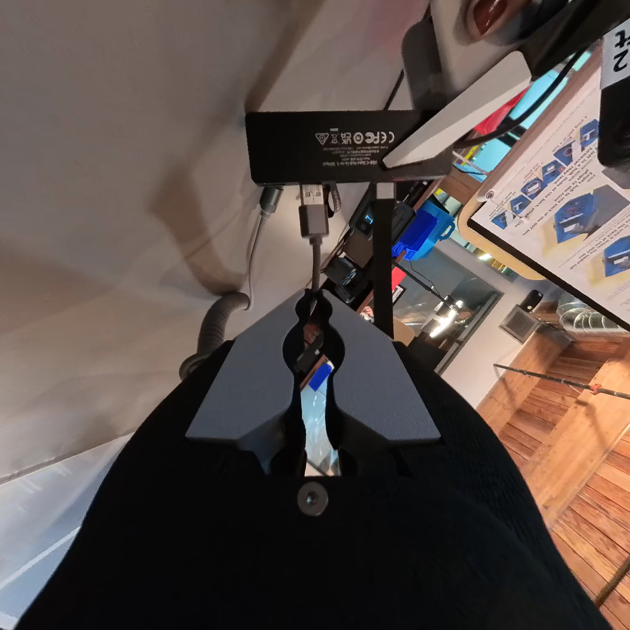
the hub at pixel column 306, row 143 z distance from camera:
13 cm
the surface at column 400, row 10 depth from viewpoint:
19 cm
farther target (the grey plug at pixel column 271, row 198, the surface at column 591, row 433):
the surface at column 591, row 433
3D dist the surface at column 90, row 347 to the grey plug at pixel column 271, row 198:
14 cm
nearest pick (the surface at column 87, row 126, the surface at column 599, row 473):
the surface at column 87, row 126
